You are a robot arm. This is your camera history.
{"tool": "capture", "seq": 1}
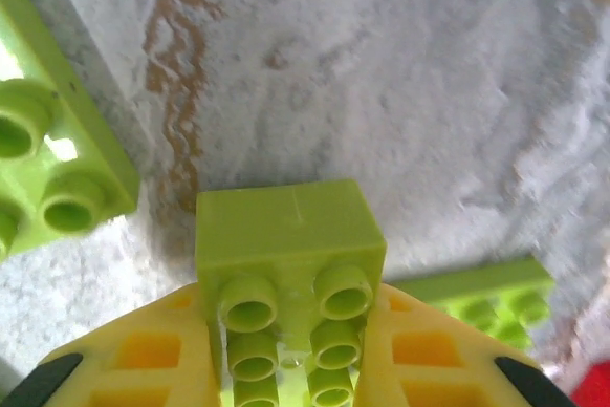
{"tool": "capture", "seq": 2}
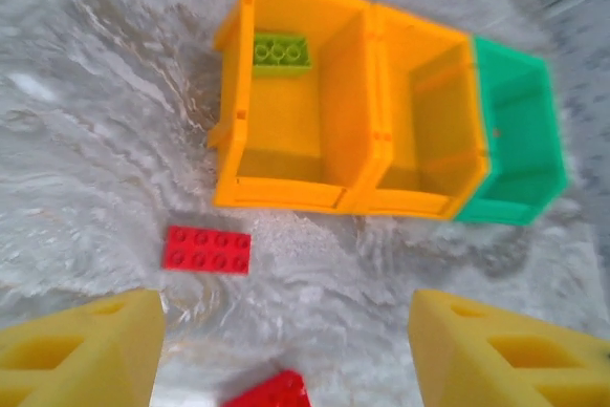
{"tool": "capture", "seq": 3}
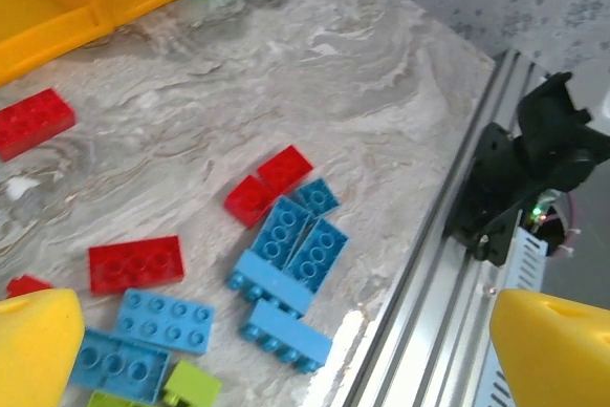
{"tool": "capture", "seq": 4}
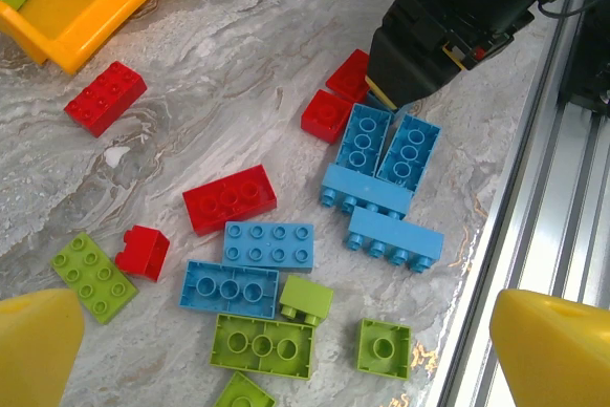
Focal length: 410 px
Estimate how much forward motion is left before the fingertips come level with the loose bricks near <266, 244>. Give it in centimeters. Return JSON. {"result_cm": 16.7}
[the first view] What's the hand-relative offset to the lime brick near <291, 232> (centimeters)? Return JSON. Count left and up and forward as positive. {"left_cm": -0.1, "up_cm": 2.9, "forward_cm": -0.9}
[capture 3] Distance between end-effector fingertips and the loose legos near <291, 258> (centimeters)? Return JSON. {"result_cm": 24.9}
